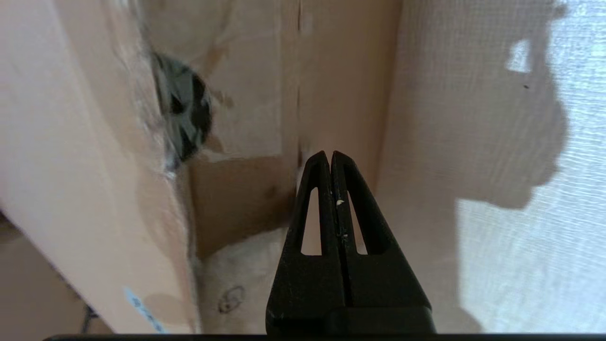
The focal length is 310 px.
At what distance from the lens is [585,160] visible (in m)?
0.15

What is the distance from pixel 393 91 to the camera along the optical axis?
189mm

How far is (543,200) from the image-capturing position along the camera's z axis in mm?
165

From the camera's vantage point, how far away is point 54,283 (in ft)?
3.34

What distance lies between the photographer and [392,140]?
0.673ft

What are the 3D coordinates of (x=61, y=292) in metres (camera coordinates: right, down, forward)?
(-0.830, 0.412, 1.038)

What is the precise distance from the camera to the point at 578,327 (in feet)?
0.61

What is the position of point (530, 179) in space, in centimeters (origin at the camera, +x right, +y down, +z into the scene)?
(12.3, 0.4, 16.5)

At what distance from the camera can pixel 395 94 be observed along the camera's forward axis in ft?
0.62

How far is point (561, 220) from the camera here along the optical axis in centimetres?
16.4

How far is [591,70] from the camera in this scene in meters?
0.13

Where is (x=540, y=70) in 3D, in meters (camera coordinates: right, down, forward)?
(0.110, -0.047, 0.140)
